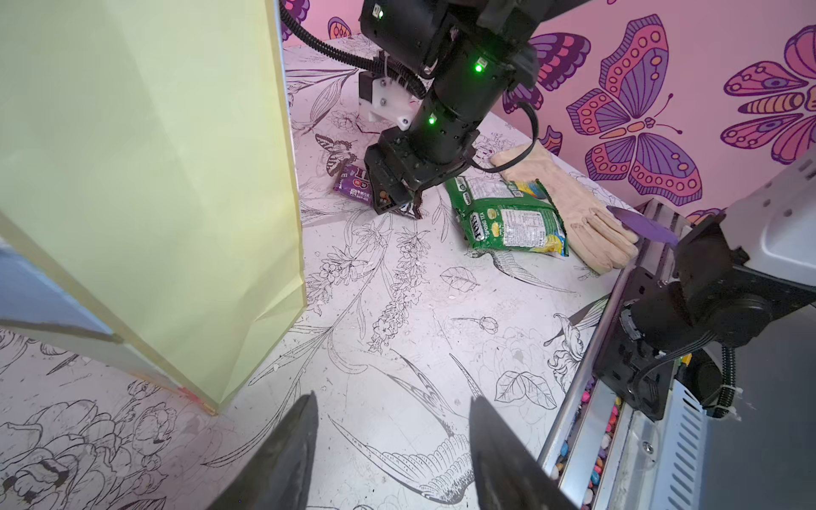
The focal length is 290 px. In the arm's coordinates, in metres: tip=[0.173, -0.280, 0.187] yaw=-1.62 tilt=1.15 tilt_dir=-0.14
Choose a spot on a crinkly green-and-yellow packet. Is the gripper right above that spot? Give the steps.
Crinkly green-and-yellow packet: pixel (505, 220)
Spot straight below the gripper: (349, 459)
Gap right in the image ≈ 0.176 m
Gap up in the image ≈ 0.242 m
Image right, in the arm's axes = (cos(yaw), sin(yaw)) = (cos(-1.62), sin(-1.62)) = (-0.049, -0.999)
Image up, in the arm's axes = (-sin(yaw), cos(yaw)) = (0.999, -0.049)
Move = gap right × image right + gap up × image up = 0.176 × (-0.049, -0.999) + 0.242 × (0.999, -0.049) = (0.233, -0.188) m
New position = tip + move = (0.173, -0.280) + (0.233, -0.188) = (0.406, -0.468) m
Distance to move = √(0.233² + (-0.188)²) = 0.299 m
Lined up (within 0.02 m)? 0.299 ≥ 0.02, so no
